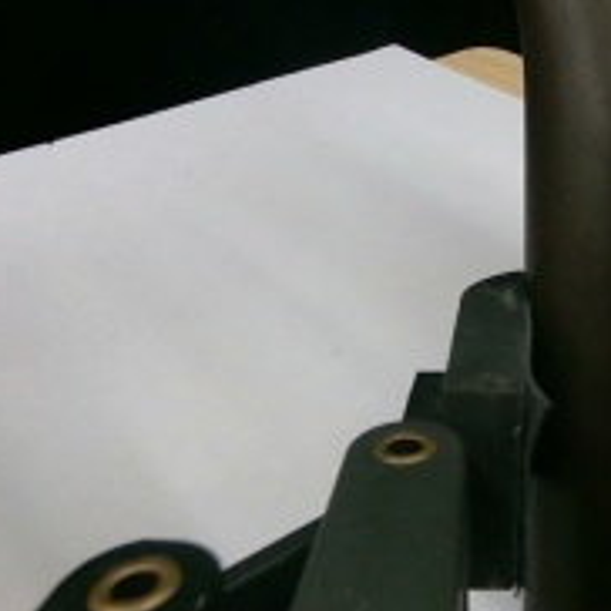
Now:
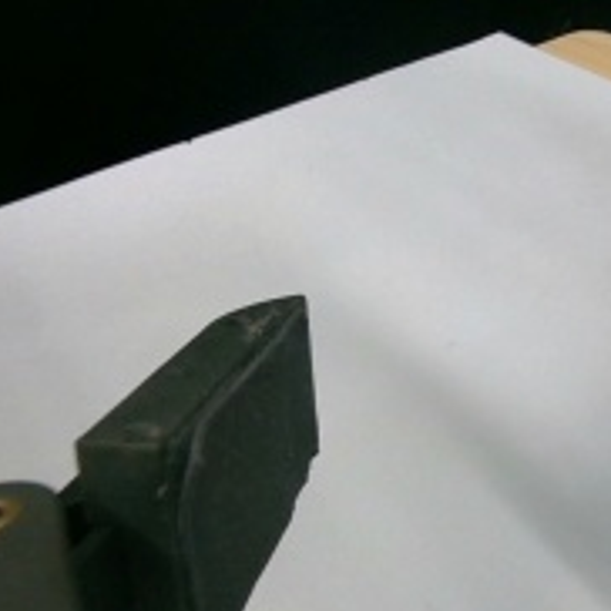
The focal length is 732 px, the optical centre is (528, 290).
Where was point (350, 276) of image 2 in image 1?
[233, 281]
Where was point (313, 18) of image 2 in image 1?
[202, 29]
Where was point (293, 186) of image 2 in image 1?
[172, 189]
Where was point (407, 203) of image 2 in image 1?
[297, 207]
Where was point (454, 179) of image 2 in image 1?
[347, 184]
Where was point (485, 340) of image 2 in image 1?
[377, 344]
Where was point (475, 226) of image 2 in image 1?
[368, 231]
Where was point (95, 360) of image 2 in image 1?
out of view
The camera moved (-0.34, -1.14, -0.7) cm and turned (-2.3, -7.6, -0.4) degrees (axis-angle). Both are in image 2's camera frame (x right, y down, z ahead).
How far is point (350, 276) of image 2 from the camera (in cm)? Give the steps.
Match in image 1: (233, 281)
Lens distortion: small
Corrected for the turn = (233, 281) rotated by (2.3, 7.6, 0.4) degrees = (341, 251)
Shift in y = 251 - 276 = -25 px
Pixels from centre = 251 - 290 = -39 px
Depth = (focal length * move down - pixels from centre * move ahead) / shift = (732 * (-1.14) - (-39) * (-0.7)) / (-25) = (-834.48 - 27.3) / (-25) = -861.78 / (-25) = 34.5 cm
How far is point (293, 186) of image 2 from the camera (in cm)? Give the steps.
Match in image 1: (172, 189)
Lens distortion: small
Corrected for the turn = (172, 189) rotated by (2.3, 7.6, 0.4) degrees = (284, 163)
Shift in y = 163 - 186 = -23 px
Pixels from centre = 163 - 290 = -127 px
Depth = (focal length * move down - pixels from centre * move ahead) / shift = (732 * (-1.14) - (-127) * (-0.7)) / (-23) = (-834.48 - 88.9) / (-23) = -923.38 / (-23) = 40.1 cm
